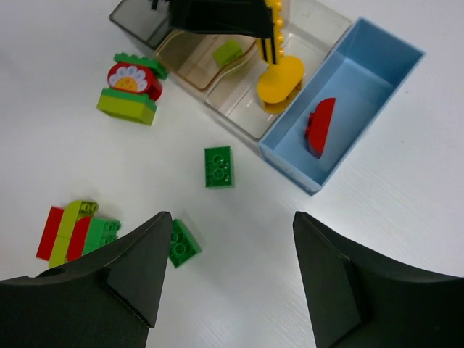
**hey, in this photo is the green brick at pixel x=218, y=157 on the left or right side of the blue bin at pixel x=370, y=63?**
left

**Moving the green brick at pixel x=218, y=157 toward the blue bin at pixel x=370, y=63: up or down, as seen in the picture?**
up

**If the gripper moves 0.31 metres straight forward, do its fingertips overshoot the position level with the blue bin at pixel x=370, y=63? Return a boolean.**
true

